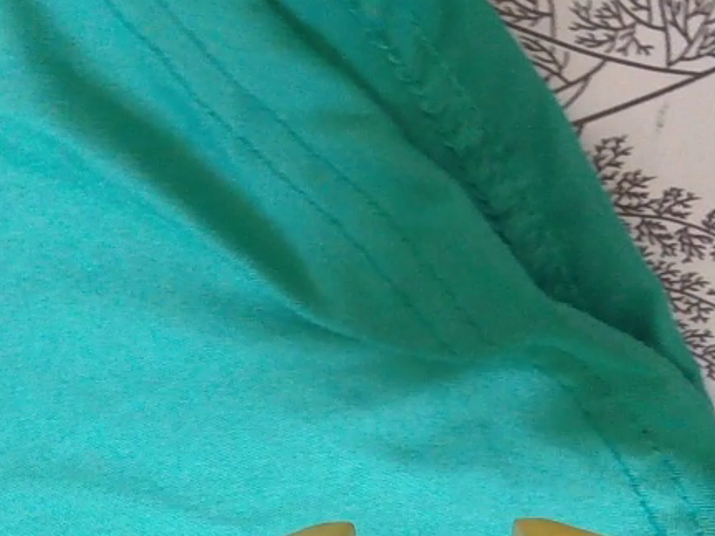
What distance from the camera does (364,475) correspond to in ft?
0.390

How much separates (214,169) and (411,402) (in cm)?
5.4

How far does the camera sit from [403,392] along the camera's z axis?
0.375ft

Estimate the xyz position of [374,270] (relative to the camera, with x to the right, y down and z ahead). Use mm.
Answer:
(3, 1, 112)

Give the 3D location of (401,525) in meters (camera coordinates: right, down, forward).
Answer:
(0.008, 0.048, 0.119)

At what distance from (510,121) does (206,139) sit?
53mm

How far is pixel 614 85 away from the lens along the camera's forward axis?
0.098 m

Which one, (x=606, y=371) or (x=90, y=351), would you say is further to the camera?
(x=90, y=351)

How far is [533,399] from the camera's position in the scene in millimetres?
108

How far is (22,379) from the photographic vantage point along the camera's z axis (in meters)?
0.139

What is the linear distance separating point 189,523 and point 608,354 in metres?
0.090

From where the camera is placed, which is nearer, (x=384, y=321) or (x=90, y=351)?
(x=384, y=321)

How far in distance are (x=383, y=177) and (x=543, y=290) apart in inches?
1.27

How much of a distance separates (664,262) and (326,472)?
7.1cm

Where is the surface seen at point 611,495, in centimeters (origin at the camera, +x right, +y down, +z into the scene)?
(4.4, 3.9, 10.6)

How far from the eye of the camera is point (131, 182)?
0.120 metres

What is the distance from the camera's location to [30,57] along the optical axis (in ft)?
0.406

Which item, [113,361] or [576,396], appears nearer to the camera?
[576,396]

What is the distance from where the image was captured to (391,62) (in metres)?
0.106

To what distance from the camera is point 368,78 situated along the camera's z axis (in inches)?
4.28
